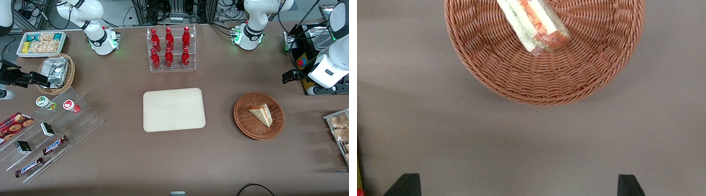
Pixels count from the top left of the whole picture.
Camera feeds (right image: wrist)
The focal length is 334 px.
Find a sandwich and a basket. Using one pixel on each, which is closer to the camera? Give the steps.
Sandwich: at (528, 10), depth ≈ 44.4 cm
Basket: at (604, 59), depth ≈ 53.1 cm
Comparison: 44.4 < 53.1
Answer: sandwich
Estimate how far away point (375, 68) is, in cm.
58.2
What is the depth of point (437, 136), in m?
0.620
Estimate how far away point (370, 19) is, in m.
0.555
